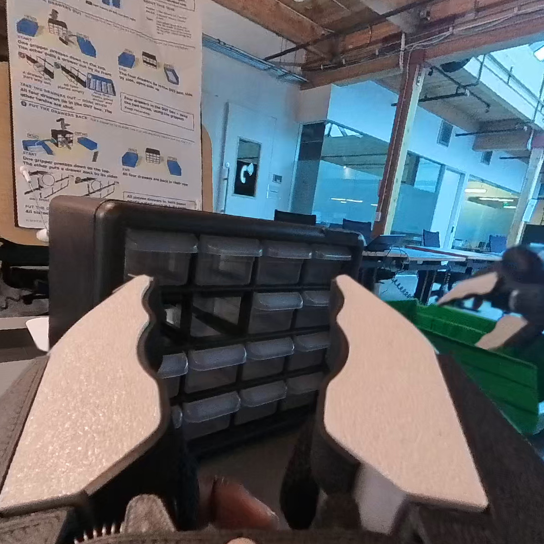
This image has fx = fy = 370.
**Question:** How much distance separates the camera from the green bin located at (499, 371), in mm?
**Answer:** The green bin located at (499, 371) sits about 436 mm away.

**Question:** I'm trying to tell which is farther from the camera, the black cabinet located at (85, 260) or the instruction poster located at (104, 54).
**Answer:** That's the instruction poster.

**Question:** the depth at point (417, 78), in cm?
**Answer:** I'd say 489 cm.

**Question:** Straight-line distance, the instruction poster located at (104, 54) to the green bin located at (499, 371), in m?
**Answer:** It's about 0.68 m.

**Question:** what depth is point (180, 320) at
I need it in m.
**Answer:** Point (180, 320) sits about 0.28 m away.

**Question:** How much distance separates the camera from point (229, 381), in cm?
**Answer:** That's 33 cm.

